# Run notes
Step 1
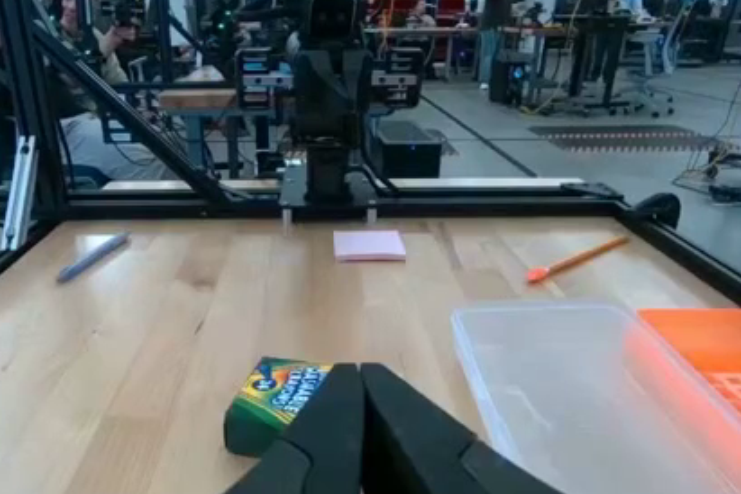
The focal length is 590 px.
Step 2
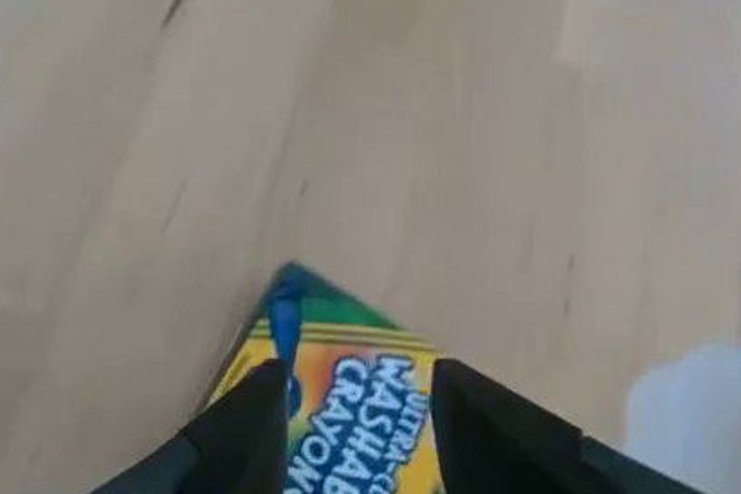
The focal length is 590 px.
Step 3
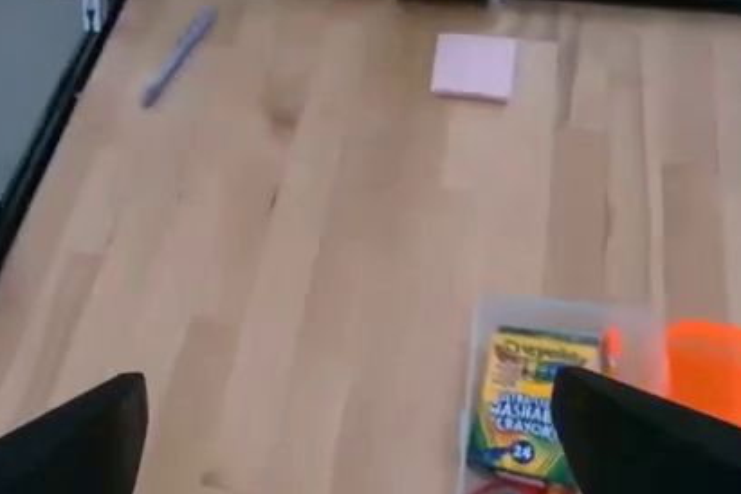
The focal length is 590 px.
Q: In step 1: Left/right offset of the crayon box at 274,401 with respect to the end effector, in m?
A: 0.026 left
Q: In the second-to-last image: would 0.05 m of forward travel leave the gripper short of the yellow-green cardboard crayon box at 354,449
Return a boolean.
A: false
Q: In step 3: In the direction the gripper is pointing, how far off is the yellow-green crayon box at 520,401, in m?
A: 0.257
